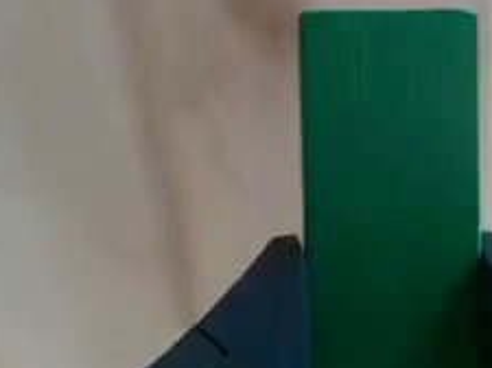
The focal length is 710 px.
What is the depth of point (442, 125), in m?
0.092
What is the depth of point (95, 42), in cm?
13.8
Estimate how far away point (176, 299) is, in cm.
16.1
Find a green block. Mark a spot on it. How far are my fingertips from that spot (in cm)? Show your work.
Where the fingertips would meet: pixel (385, 268), depth ≈ 10.9 cm
Green block: pixel (392, 110), depth ≈ 9.2 cm
Ahead = object depth - fingertip depth = 9.2 - 10.9 = -1.7 cm
Right of the fingertips ≈ -0.1 cm
Down from the fingertips ≈ -2.3 cm
Straight-line distance = √(ahead² + right² + down²) = √((-1.7)² + (-0.1)² + (-2.3)²) = 2.9 cm
